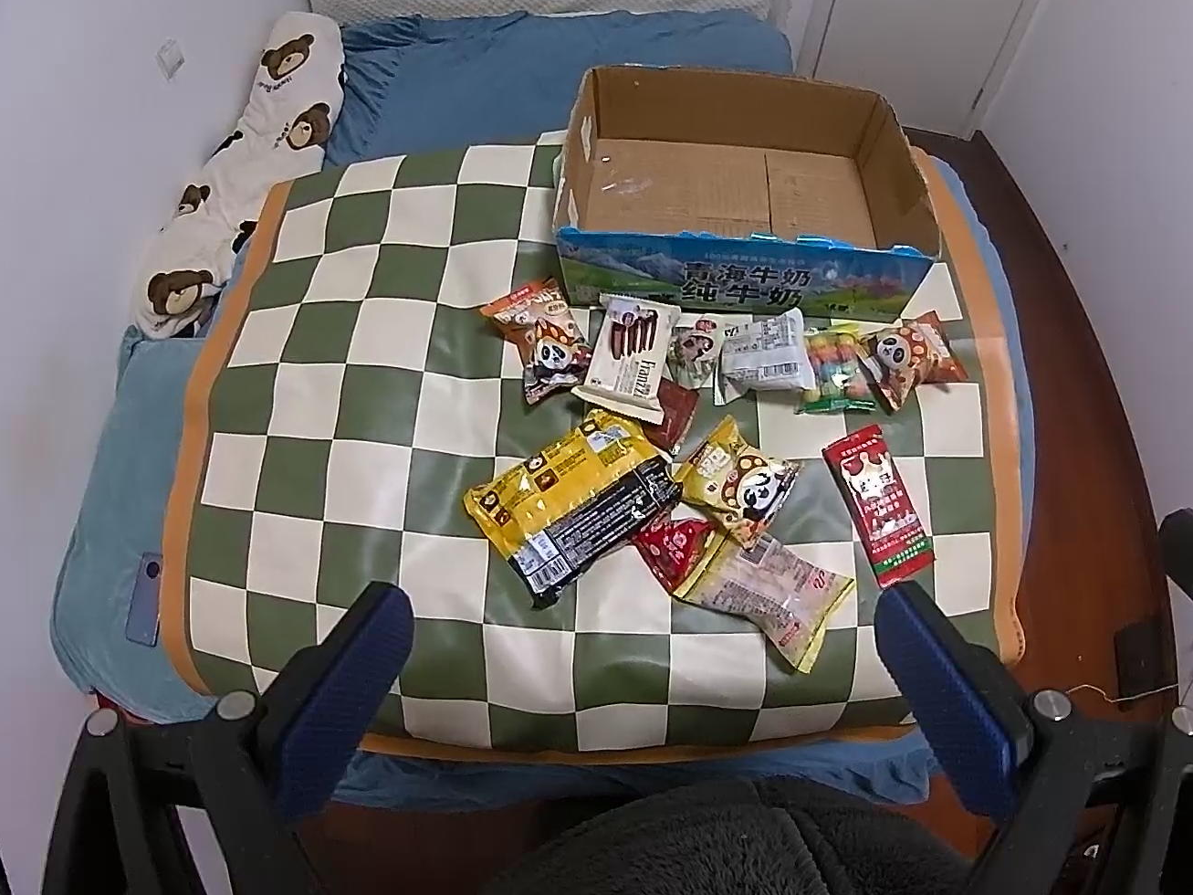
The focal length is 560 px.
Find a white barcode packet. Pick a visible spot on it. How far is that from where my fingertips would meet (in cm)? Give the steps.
Where the fingertips would meet: pixel (644, 561), depth ≈ 13.1 cm
White barcode packet: pixel (763, 355), depth ≈ 50.8 cm
Forward = object depth - fingertip depth = 50.8 - 13.1 = 37.7 cm
Right of the fingertips ≈ 11.0 cm
Down from the fingertips ≈ -9.1 cm
Distance = √(forward² + right² + down²) = √(37.7² + 11.0² + (-9.1)²) = 40.3 cm
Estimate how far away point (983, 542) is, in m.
0.469
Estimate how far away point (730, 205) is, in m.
0.601
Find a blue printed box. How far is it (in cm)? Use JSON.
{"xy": [717, 190], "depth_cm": 60.7}
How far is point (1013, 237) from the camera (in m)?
1.901
